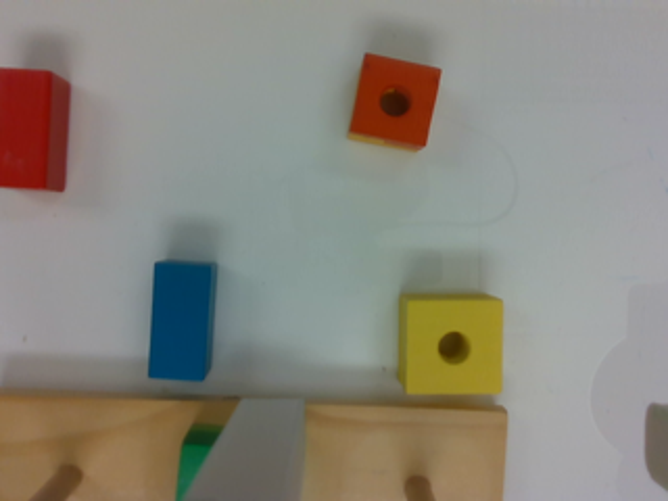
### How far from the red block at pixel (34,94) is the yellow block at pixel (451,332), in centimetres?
about 24.8 cm

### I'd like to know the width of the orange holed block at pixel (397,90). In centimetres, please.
about 3.9 cm

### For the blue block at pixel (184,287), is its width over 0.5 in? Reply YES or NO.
YES

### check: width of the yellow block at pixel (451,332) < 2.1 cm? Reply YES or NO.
NO

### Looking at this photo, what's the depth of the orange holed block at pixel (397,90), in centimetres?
about 33.4 cm

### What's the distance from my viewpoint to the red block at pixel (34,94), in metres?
about 0.323 m

